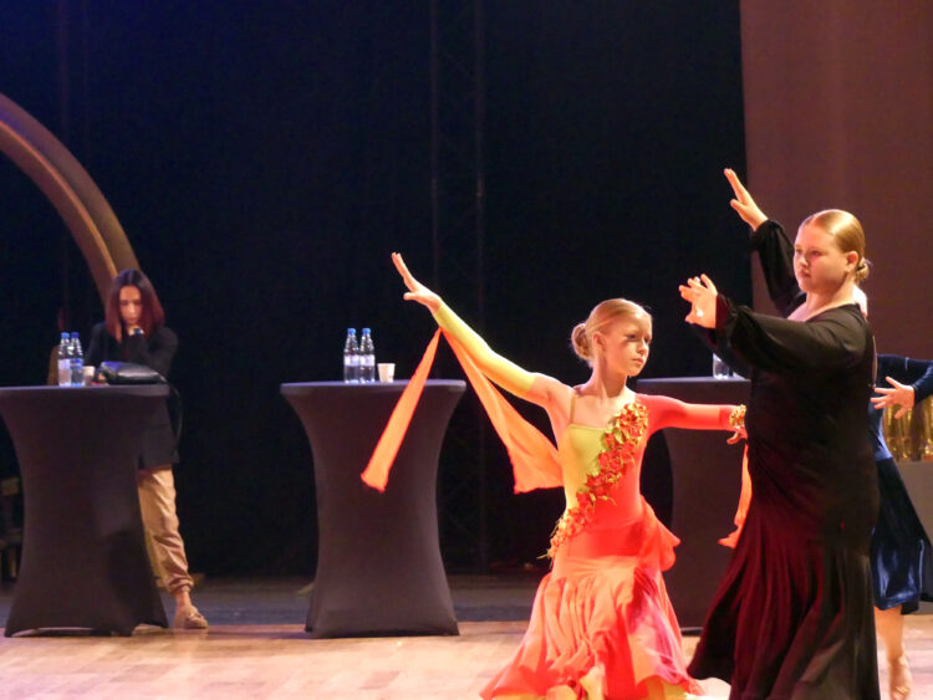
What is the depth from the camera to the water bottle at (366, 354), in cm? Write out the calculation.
Opposite edges: (367, 327), (367, 382)
True size across the view ≈ 23.7 cm
Size in pixels = 382 − 327 = 55 px
Focal length ≈ 5370 px
Depth = focal length × true size / size in pixels = 5370 × 23.7 / 55 = 2314.0 cm
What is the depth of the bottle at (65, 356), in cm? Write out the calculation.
Opposite edges: (63, 332), (64, 386)
True size across the view ≈ 23.8 cm
Size in pixels = √((64 − 63)² + (386 − 332)²) = 54 px
Depth = focal length × true size / size in pixels = 5370 × 23.8 / 54 = 2366.8 cm
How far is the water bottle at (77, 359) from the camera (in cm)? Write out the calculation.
Opposite edges: (75, 331), (78, 385)
True size across the view ≈ 23.6 cm
Size in pixels = √((78 − 75)² + (385 − 331)²) = 54 px
Depth = focal length × true size / size in pixels = 5370 × 23.6 / 54 = 2346.9 cm
